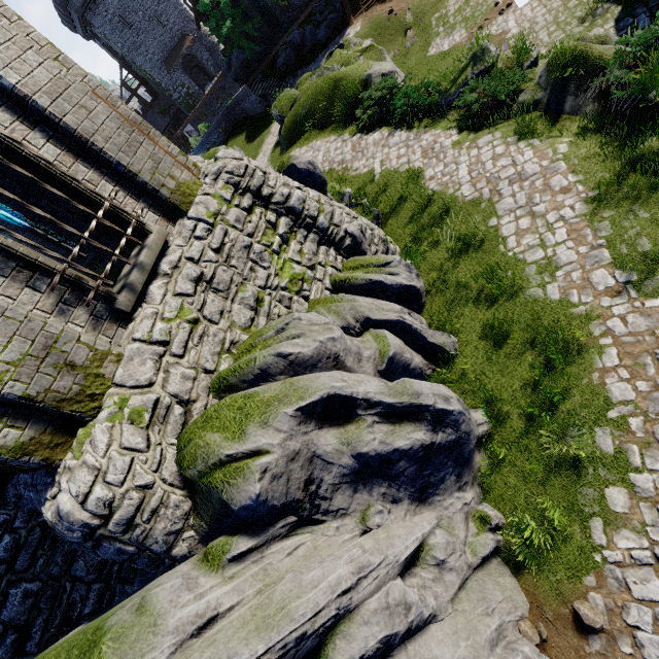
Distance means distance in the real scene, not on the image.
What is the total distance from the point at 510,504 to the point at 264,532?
3.92 metres

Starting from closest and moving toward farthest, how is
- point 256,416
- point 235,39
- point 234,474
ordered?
point 234,474 → point 256,416 → point 235,39

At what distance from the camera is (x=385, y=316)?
6.65 meters

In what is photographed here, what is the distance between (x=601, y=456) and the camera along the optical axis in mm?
4871

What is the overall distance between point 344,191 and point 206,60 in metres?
50.9

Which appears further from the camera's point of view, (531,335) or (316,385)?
(531,335)

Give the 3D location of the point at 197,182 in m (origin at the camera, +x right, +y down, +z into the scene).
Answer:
(-2.62, -2.90, 6.52)

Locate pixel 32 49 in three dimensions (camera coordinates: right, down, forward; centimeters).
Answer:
(-436, -411, 484)

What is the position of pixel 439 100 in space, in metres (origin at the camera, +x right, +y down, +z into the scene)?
(3.92, -8.18, 11.77)

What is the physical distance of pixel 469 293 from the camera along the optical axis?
7.51 meters

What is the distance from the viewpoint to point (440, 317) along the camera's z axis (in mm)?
7336

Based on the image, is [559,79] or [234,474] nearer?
[234,474]

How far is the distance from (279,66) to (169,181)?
31563 mm

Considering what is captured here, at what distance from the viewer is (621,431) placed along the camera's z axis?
4855mm

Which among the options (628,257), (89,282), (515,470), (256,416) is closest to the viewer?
(256,416)

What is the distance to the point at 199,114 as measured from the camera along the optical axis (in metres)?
45.9

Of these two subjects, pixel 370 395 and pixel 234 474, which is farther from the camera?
pixel 370 395

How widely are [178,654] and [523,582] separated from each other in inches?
182

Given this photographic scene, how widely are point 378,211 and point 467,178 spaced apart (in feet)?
9.24

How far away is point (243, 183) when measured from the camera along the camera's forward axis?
6848 mm

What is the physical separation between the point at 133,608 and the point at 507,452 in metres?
5.52

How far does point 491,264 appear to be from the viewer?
24.6 ft

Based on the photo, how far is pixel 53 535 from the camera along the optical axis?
5.43 metres
